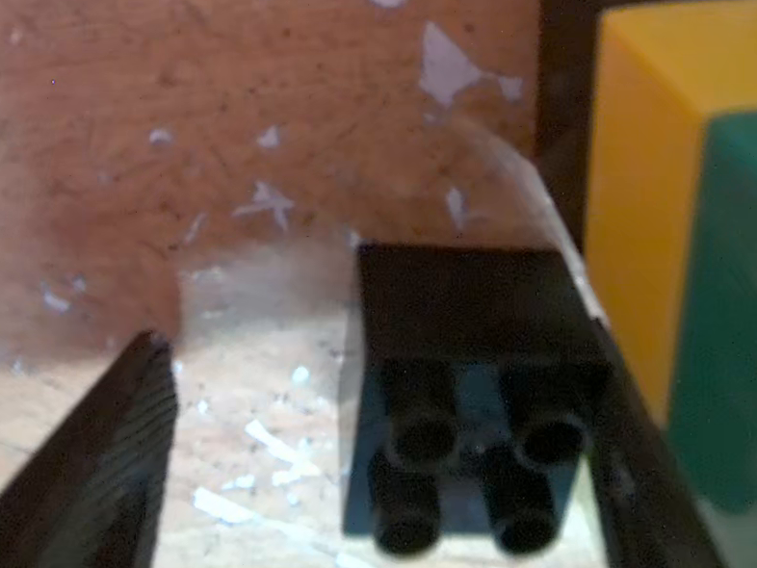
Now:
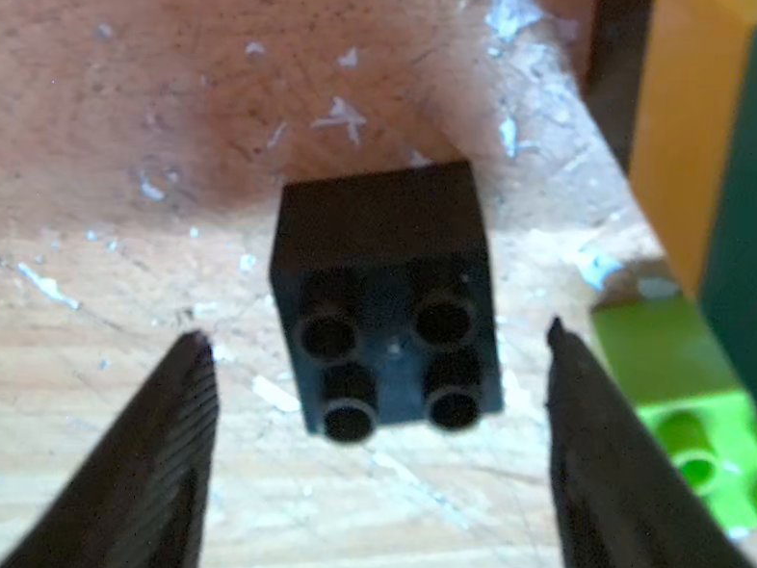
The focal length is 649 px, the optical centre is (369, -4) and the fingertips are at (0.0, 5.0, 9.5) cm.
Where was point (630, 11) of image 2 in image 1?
[577, 65]
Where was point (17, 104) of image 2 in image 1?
out of view
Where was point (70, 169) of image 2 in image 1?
out of view
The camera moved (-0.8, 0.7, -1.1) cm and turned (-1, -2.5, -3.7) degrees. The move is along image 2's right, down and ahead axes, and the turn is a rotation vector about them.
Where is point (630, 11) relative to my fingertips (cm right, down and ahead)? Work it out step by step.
Same point in image 1: (577, 65)
Lens distortion: small
Corrected for the turn = (577, 65) rotated by (1, 2.5, 3.7) degrees = (604, 69)
Disparity in y = 69 - 11 = 58 px
Pixels from centre = 69 - (-4) = 73 px
Depth = (focal length * move down - pixels from centre * move ahead) / disparity = (649 * 0.7 - 73 * (-1.1)) / 58 = (454.3 - (-80.3)) / 58 = 534.6 / 58 = 9.2 cm
Right of the camera = (x - centre x) * depth / focal length = (630 - 369) * 9.2 / 649 = 3.7 cm
Down from the camera = (y - centre y) * depth / focal length = (11 - (-4)) * 9.2 / 649 = 0.2 cm
Offset = (right, down, depth) - fingertips = (3.7, 0.2, 9.2) - (0.0, 5.0, 9.5) = (3.7, -4.8, -0.3) cm
Would the fingertips close on that exact spot? no
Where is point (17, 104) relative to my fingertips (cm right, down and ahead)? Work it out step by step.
Same point in image 1: out of view, so can't triangulate
Estimated depth ~ 10.4 cm
Right of the camera = (x - centre x) * depth / focal length = (17 - 369) * 10.4 / 649 = -5.6 cm
Down from the camera = (y - centre y) * depth / focal length = (104 - (-4)) * 10.4 / 649 = 1.7 cm
Offset = (right, down, depth) - fingertips = (-5.6, 1.7, 10.4) - (0.0, 5.0, 9.5) = (-5.6, -3.3, 0.9) cm
Would the fingertips close on that exact spot? no
